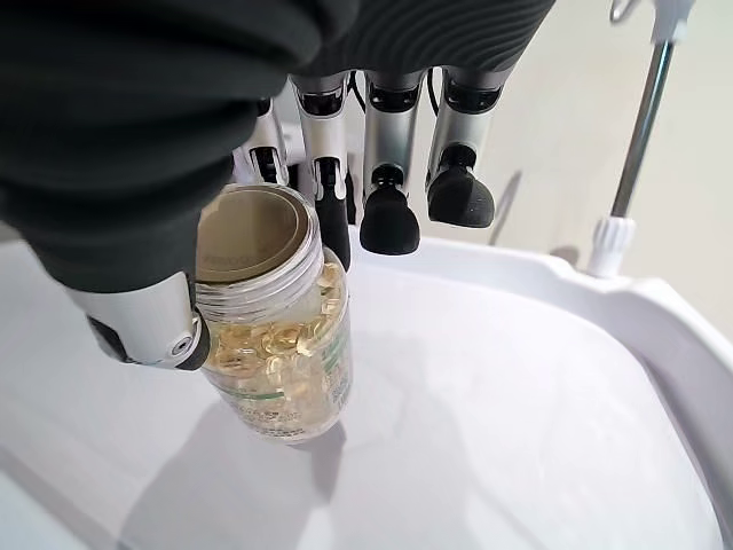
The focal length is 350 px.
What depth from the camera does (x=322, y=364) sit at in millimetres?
118

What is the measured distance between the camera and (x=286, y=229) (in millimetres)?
101

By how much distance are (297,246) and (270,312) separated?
0.020 metres

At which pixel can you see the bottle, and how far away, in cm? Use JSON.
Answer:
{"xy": [274, 331], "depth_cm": 10.3}

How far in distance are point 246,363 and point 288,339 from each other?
1.4 cm

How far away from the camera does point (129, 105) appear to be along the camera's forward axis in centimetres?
3.7

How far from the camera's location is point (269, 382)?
0.361ft

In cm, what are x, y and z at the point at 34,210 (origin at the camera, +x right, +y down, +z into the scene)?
(-3.7, -0.8, 4.0)

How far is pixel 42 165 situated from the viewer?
3.7cm

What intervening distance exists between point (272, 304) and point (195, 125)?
6.2 centimetres

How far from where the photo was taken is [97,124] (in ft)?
0.121

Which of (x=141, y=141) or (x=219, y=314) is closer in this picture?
(x=141, y=141)

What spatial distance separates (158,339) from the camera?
0.064 meters

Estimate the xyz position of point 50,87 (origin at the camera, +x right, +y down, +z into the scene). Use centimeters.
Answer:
(-3.0, -1.8, 3.4)

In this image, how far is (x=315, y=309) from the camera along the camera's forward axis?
10.8cm

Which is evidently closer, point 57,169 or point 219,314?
point 57,169

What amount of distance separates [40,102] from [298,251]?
62 millimetres

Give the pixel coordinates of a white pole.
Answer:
(639, 126)
